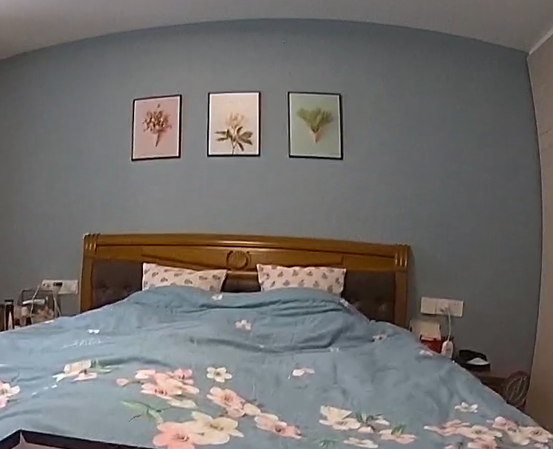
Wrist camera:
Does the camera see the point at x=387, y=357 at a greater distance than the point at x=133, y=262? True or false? False.
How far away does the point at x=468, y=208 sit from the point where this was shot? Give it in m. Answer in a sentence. Relative to the camera, the point at x=468, y=208 sits at a depth of 2.42 m.
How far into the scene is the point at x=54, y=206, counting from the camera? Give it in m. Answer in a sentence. From the look of it, the point at x=54, y=206 is 2.56 m from the camera.
